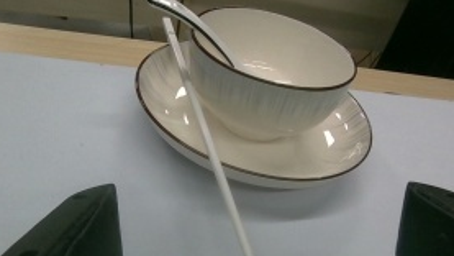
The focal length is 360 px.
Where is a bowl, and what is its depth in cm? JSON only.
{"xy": [271, 100], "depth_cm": 20.9}
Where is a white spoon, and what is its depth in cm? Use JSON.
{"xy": [159, 0], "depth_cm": 21.5}
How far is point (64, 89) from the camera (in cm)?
27.2
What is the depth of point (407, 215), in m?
0.090
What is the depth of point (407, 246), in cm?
9.1
